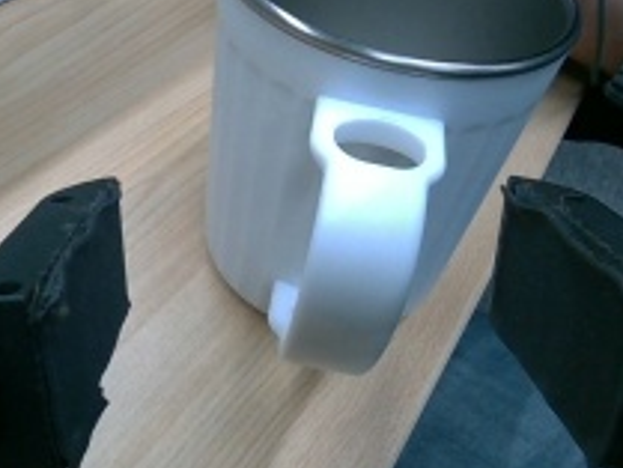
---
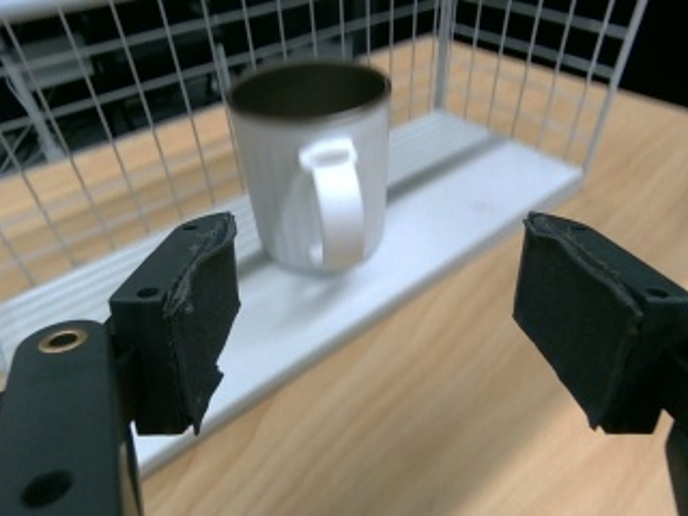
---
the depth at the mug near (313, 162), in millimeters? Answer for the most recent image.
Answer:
209
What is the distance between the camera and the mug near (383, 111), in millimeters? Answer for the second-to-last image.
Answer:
144
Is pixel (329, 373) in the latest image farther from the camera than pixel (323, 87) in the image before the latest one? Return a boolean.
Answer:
True
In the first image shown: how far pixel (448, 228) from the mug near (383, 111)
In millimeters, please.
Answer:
47
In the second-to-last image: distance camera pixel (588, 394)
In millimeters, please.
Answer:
86
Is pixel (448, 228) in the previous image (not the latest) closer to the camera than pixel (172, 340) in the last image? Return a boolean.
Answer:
False
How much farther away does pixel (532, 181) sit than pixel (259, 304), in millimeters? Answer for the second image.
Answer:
84
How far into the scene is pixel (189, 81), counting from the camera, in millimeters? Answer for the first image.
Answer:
278
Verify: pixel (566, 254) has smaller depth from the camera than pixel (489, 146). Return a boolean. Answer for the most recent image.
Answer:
True
